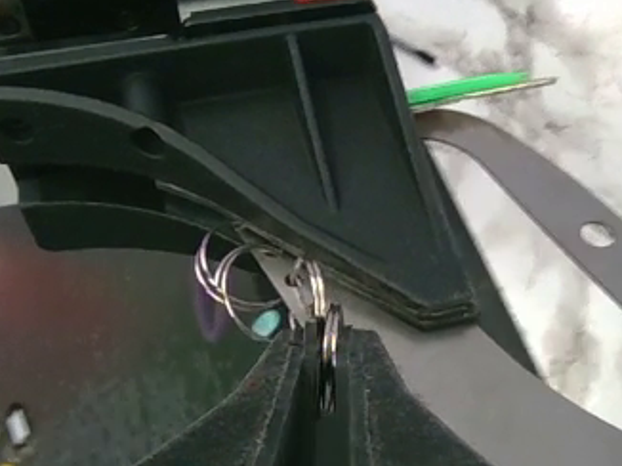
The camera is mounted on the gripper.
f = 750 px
Judging from the image, how far is the spot at pixel <264, 323> from the spot at pixel <56, 148>? Use inches.
Answer: 13.9 inches
Judging from the image, how far is the spot at pixel <138, 63> from the spot at pixel <477, 216>? Use inches.
Answer: 12.5 inches
Judging from the image, how far is the spot at pixel <81, 274> from the spot at pixel <29, 384>? Use inches.
Answer: 4.1 inches
What depth does the camera see the spot at pixel <29, 384> at? Use inches.
Answer: 26.1 inches
How far back from the lens is the spot at pixel <138, 63>? Use inches.
Answer: 7.2 inches
